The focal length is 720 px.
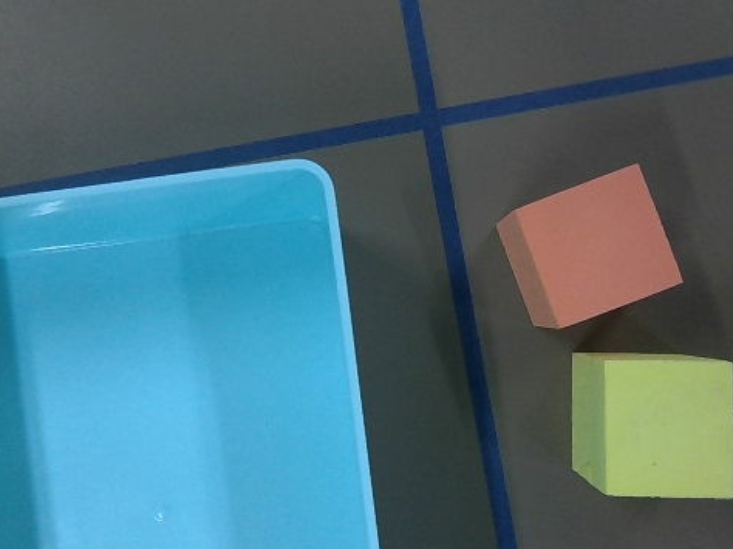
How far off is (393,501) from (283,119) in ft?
0.719

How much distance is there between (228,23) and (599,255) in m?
0.237

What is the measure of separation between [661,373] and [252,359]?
20.8 cm

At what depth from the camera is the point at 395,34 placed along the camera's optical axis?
40.2 cm

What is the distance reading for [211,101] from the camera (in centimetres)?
40.1

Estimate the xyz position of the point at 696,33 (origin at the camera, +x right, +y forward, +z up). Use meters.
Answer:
(0.182, 0.400, 0.133)

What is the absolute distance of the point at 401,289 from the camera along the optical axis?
1.295ft

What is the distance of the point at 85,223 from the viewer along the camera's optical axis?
0.348 metres

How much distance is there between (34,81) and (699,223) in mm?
376

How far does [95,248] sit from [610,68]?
30.0cm

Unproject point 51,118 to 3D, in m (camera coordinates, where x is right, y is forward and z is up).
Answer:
(-0.176, 0.402, 0.087)

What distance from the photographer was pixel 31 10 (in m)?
0.405

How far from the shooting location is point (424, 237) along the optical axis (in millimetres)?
396

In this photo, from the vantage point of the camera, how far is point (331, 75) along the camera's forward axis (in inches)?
15.79

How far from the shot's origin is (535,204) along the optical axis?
13.47 inches

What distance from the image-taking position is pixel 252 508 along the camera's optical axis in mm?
388

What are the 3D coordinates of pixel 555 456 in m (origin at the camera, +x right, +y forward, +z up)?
(0.103, 0.390, -0.100)

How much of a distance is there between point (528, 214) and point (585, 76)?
108mm
